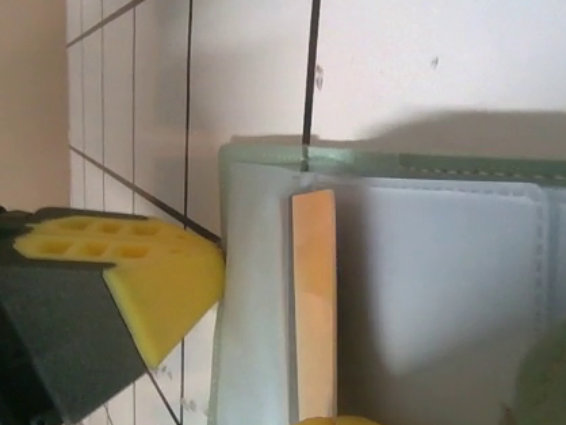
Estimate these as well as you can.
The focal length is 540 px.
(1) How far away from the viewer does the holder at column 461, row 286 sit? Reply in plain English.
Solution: It's roughly 0.088 metres from the lens.
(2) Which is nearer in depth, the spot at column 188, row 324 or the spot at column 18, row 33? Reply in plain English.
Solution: Pretty sure it's the spot at column 188, row 324.
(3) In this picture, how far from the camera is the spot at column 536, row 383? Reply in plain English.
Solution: 0.059 metres.
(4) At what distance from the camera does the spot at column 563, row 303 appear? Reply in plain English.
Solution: I'd say 0.071 metres.
